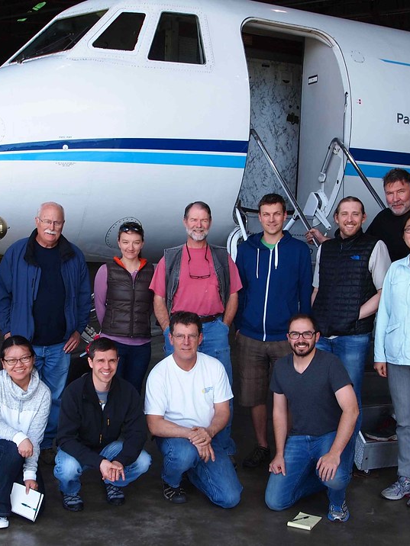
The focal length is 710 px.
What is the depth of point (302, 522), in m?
3.95
